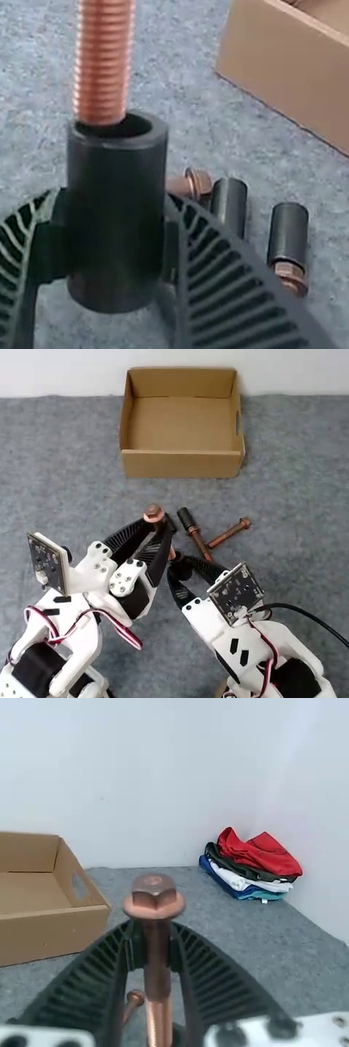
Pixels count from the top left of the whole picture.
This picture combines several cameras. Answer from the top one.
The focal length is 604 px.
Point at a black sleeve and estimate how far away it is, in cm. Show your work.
Pixel: (116, 219)
Endpoints: (105, 313), (119, 120)
Span in the image = sqrt((119 - 105)^2 + (313 - 120)^2) = 194 px
True span: about 4.1 cm
Depth = focal length * true span / span in the image = 604 * 4.1 / 194 = 12.8 cm
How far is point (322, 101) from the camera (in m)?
0.346
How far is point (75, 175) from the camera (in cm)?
12.0
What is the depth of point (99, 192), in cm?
11.8
